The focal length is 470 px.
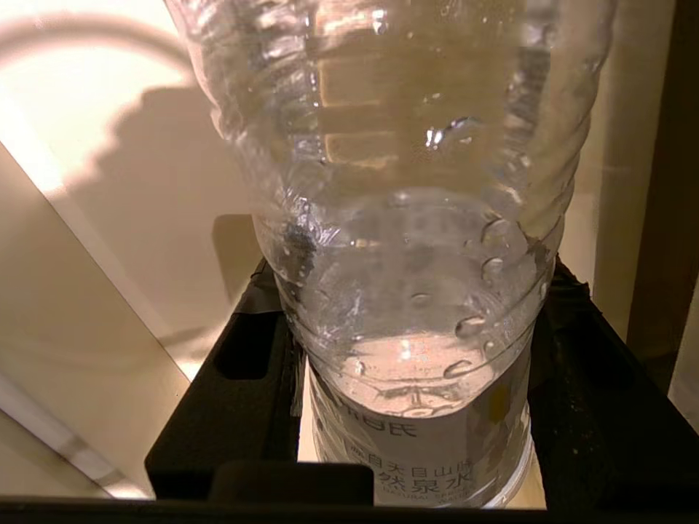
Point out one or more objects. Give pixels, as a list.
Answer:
- bottle [401, 146]

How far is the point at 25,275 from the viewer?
16.5cm

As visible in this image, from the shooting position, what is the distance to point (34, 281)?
16.8 cm

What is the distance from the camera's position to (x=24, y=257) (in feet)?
0.541

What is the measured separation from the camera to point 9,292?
15.8cm
